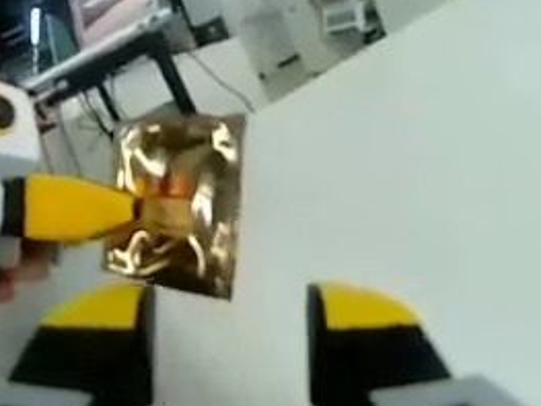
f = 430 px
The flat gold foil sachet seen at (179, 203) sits 151mm from the camera.
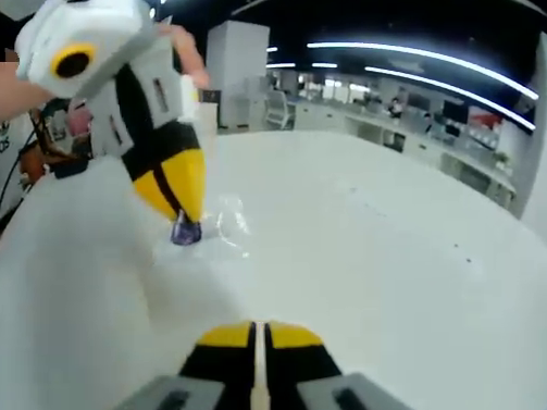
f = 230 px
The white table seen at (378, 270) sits 210mm from the camera.
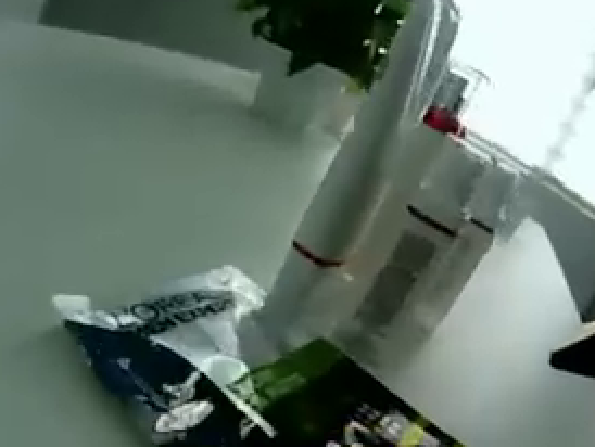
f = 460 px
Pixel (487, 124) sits 1968mm from the camera.
